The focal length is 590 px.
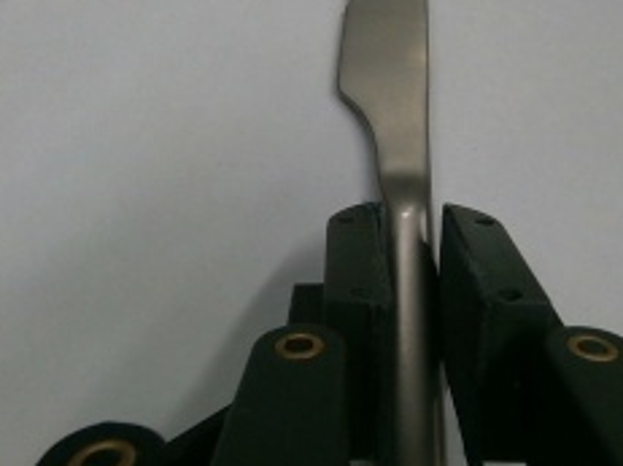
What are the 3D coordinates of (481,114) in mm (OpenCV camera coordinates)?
(40, -28, 133)

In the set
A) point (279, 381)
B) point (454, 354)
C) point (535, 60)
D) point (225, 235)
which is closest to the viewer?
point (279, 381)

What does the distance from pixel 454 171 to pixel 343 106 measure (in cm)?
2.9

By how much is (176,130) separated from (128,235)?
2.6cm

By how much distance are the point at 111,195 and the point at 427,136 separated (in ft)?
0.214

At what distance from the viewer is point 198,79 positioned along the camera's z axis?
136 millimetres

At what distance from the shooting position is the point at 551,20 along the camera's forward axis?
0.488 feet

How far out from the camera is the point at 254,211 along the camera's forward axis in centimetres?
12.0

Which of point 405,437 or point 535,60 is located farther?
point 535,60

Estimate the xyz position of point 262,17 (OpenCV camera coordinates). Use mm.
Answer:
(-12, -54, 145)

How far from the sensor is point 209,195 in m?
0.122

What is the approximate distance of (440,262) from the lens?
0.095 m

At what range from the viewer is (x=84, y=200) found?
121 millimetres

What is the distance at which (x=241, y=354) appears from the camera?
0.349 feet

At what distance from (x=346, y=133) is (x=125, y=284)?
0.055 meters

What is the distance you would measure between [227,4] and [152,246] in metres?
0.068

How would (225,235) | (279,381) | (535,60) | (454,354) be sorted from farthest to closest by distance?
(535,60) > (225,235) > (454,354) > (279,381)

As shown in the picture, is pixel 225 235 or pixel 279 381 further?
pixel 225 235

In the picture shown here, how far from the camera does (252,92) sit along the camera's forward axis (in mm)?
135

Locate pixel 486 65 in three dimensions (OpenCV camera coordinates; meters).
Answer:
(0.043, -0.041, 0.140)

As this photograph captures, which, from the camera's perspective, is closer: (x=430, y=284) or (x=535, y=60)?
(x=430, y=284)

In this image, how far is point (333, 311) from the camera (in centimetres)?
7.5
